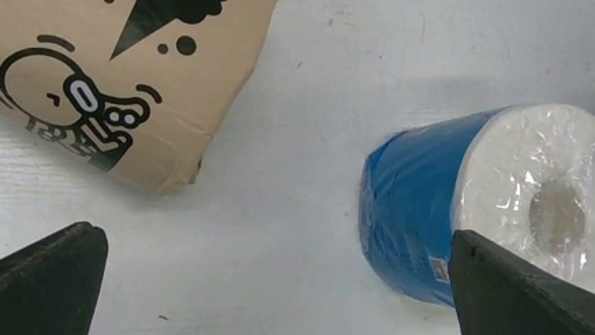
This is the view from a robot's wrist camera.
Sliding the blue roll seen at column 498, row 198 over to the tan roll seen at column 93, row 43 would move it in the image in this vertical direction: up.
As seen in the photo, from the gripper the blue roll seen at column 498, row 198 is off to the right.
Compared with the blue roll seen at column 498, row 198, the tan roll seen at column 93, row 43 sits to the left in the photo.
